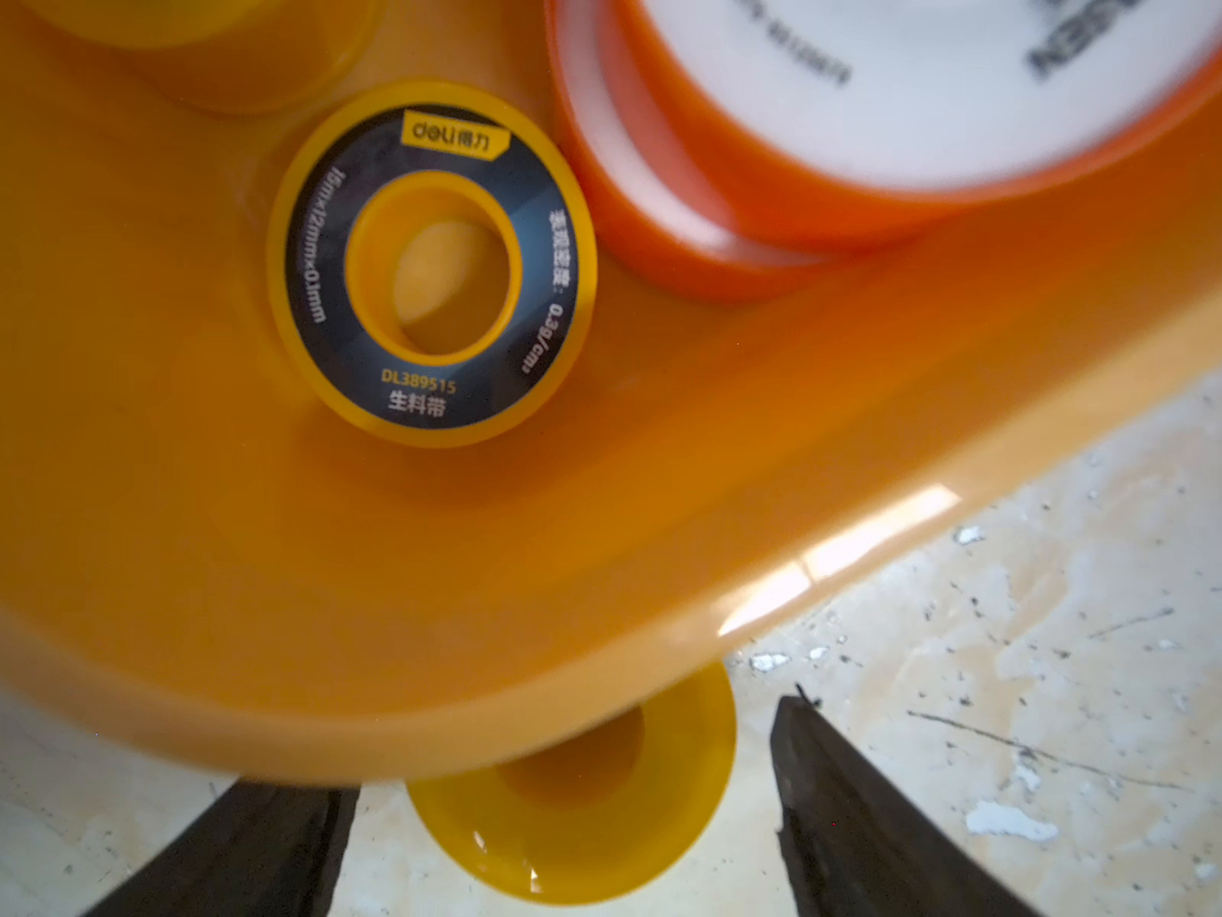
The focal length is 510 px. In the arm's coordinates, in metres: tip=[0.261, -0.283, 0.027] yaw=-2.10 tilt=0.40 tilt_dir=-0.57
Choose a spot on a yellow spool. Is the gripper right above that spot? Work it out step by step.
Yellow spool: at (577, 835)
Where the gripper would land: (555, 734)
Offset right in the image ≈ 0.003 m
Offset up in the image ≈ -0.012 m
Image right, in the arm's axes = (cos(yaw), sin(yaw)) = (cos(-2.10), sin(-2.10)) = (-0.505, -0.863)
Image up, in the arm's axes = (-sin(yaw), cos(yaw)) = (0.863, -0.505)
Move = offset right × image right + offset up × image up = 0.003 × (-0.505, -0.863) + (-0.012) × (0.863, -0.505) = (-0.012, 0.003) m
Target = tip + move = (0.261, -0.283) + (-0.012, 0.003) = (0.249, -0.280) m
Length of the move = √((-0.012)² + 0.003²) = 0.012 m
Lined up (within 0.02 m)? 0.012 < 0.02, so yes
